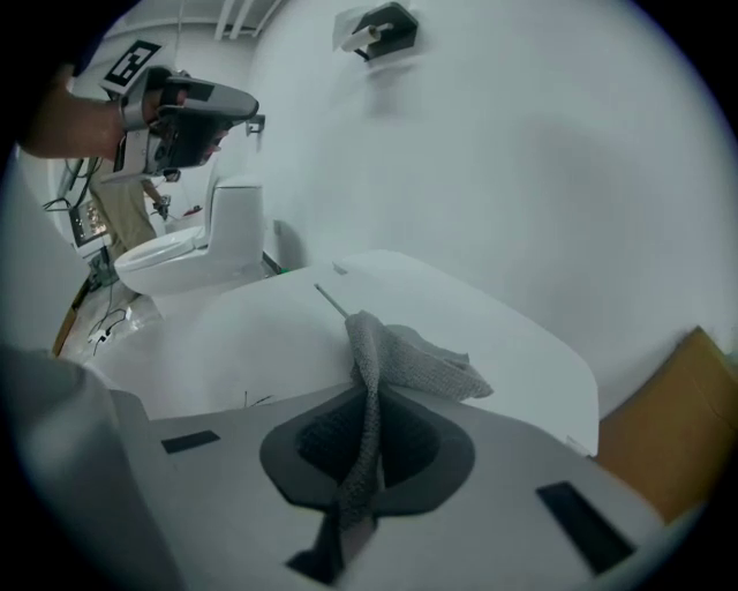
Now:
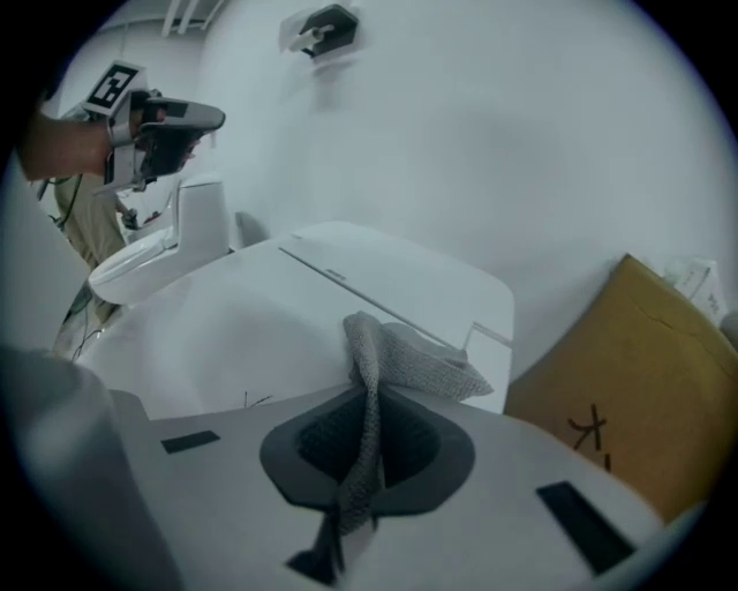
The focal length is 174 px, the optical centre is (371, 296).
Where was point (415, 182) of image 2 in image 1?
[489, 216]
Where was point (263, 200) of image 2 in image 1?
[303, 211]
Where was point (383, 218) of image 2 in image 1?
[441, 253]
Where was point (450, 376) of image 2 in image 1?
on the gripper
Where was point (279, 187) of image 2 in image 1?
[322, 200]
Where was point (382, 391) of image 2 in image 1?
on the gripper
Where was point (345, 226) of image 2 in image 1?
[399, 261]
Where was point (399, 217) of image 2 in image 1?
[462, 255]
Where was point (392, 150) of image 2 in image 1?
[463, 173]
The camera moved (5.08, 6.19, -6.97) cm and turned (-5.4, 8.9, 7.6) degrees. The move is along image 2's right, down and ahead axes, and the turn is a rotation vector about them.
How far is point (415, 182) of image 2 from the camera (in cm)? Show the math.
Match in image 1: (489, 216)
Lens distortion: too large to triangulate
Estimated depth ≈ 35.2 cm
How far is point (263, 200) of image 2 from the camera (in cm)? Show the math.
Match in image 1: (303, 211)
Lens distortion: too large to triangulate
Estimated depth ≈ 69.1 cm
